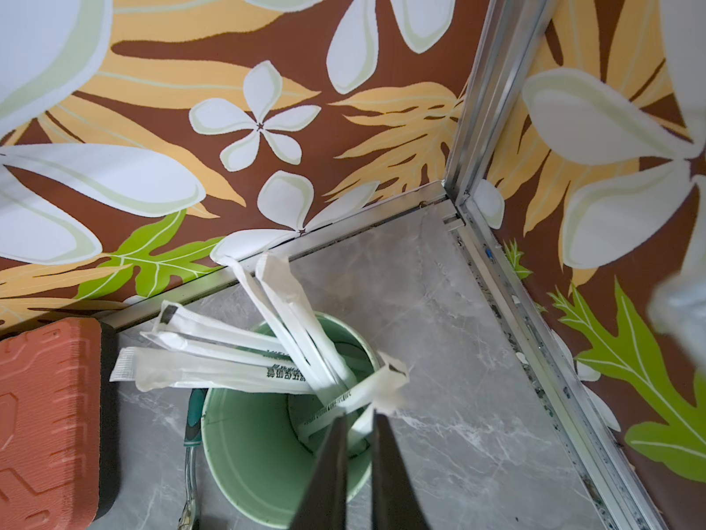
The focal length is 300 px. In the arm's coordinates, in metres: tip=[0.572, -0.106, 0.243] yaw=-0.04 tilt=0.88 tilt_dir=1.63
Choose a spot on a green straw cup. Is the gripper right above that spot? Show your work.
Green straw cup: pixel (260, 460)
Where the gripper would land: (378, 414)
Error right in the image ≈ -0.079 m
Error up in the image ≈ -0.025 m
Image right, in the arm's axes = (cos(yaw), sin(yaw)) = (cos(-0.04), sin(-0.04)) = (0.999, -0.040)
Image up, in the arm's axes = (-sin(yaw), cos(yaw)) = (0.040, 0.999)
Move = error right × image right + error up × image up = -0.079 × (0.999, -0.040) + (-0.025) × (0.040, 0.999) = (-0.080, -0.022) m
New position = tip + move = (0.572, -0.106) + (-0.080, -0.022) = (0.492, -0.128) m
Length of the move = √((-0.080)² + (-0.022)²) = 0.083 m
Lined up (within 0.02 m)? 0.083 ≥ 0.02, so no
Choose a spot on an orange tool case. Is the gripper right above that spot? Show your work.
Orange tool case: pixel (21, 396)
Where the gripper would land: (378, 414)
Error right in the image ≈ -0.350 m
Error up in the image ≈ 0.013 m
Image right, in the arm's axes = (cos(yaw), sin(yaw)) = (cos(-0.04), sin(-0.04)) = (0.999, -0.040)
Image up, in the arm's axes = (-sin(yaw), cos(yaw)) = (0.040, 0.999)
Move = error right × image right + error up × image up = -0.350 × (0.999, -0.040) + 0.013 × (0.040, 0.999) = (-0.349, 0.027) m
New position = tip + move = (0.572, -0.106) + (-0.349, 0.027) = (0.223, -0.079) m
Length of the move = √((-0.349)² + 0.027²) = 0.350 m
Lined up (within 0.02 m)? 0.350 ≥ 0.02, so no
